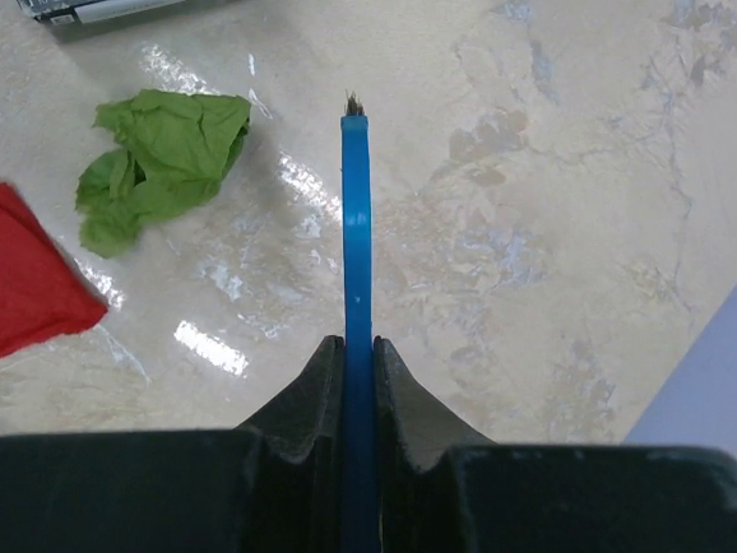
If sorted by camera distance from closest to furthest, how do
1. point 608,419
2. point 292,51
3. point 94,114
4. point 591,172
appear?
point 94,114 → point 292,51 → point 591,172 → point 608,419

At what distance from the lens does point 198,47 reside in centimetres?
23.9

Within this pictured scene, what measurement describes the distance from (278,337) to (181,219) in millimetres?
85

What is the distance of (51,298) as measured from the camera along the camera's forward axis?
0.232 m

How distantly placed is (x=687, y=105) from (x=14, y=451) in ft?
1.458

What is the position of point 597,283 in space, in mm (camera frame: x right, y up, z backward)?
(173, -5, -378)

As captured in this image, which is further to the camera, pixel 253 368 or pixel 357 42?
pixel 253 368

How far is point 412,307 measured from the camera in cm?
32.1

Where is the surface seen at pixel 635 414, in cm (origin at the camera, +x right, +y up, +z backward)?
(23.5, -12.2, -43.7)

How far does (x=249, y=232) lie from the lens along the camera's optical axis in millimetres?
270

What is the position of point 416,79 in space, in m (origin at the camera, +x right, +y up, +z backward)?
(0.027, 0.111, -0.285)

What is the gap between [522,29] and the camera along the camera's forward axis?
30.2 centimetres

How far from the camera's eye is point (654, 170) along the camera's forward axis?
37.2 cm

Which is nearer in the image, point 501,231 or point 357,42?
point 357,42

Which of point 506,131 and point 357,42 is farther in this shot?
point 506,131

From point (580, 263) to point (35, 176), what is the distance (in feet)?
1.115

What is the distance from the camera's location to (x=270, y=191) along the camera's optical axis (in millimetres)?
270

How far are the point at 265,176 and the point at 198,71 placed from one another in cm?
5.9

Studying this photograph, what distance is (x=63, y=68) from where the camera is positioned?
0.725 feet

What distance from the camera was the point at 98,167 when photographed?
0.757 feet

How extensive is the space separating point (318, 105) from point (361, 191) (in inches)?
5.87

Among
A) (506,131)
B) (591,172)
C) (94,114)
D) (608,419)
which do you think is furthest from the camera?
(608,419)

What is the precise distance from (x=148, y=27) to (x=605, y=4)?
0.272 m
